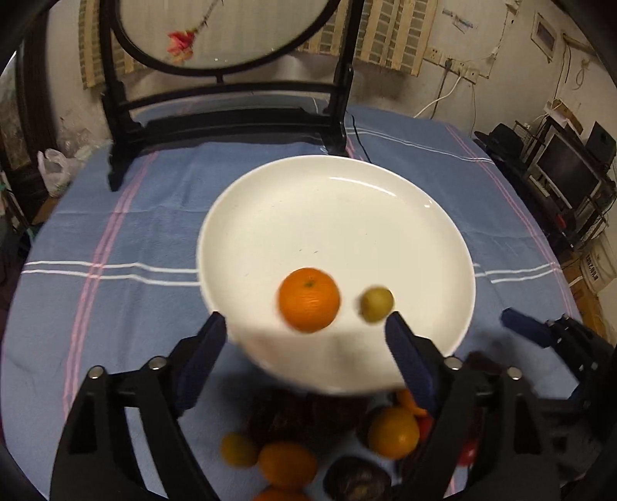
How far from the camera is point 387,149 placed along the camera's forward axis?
37.7 cm

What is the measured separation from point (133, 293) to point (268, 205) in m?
0.163

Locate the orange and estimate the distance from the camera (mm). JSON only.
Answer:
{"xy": [309, 300], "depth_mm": 152}

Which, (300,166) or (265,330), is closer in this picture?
(265,330)

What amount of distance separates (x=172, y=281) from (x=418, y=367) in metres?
0.199

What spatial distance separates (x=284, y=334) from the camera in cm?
16.9

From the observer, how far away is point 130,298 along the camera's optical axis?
0.558 ft

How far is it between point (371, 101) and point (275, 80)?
32.85 inches

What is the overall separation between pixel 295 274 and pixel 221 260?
70 millimetres

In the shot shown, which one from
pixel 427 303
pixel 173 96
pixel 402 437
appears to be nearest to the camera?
pixel 402 437

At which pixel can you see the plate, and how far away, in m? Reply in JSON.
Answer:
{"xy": [347, 215], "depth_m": 0.253}

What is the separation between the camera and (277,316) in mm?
179

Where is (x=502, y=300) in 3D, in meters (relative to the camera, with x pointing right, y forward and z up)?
(0.243, 0.212, -0.057)

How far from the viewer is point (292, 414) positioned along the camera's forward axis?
0.127m

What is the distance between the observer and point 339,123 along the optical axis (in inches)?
11.64

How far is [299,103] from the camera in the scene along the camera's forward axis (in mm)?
438

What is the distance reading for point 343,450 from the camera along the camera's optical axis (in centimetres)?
12.5

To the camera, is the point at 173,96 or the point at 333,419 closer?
the point at 333,419

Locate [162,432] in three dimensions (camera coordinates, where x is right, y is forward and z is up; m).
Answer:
(-0.037, 0.040, -0.046)
